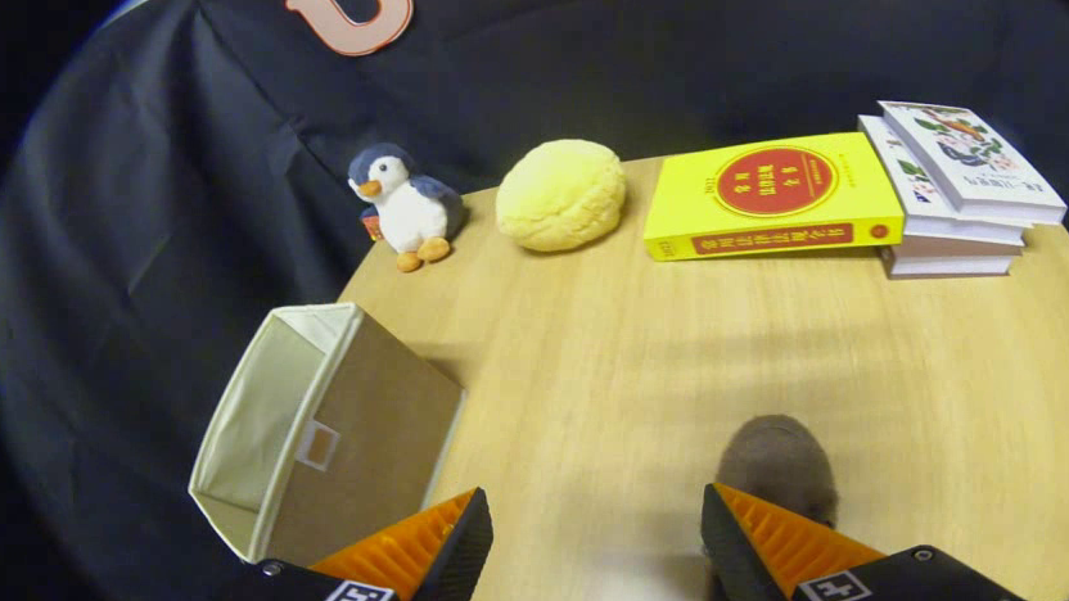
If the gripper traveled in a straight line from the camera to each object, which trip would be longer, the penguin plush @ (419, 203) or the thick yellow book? the penguin plush
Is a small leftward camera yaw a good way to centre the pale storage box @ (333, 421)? yes
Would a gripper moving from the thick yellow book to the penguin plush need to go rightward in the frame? no
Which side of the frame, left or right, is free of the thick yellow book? left
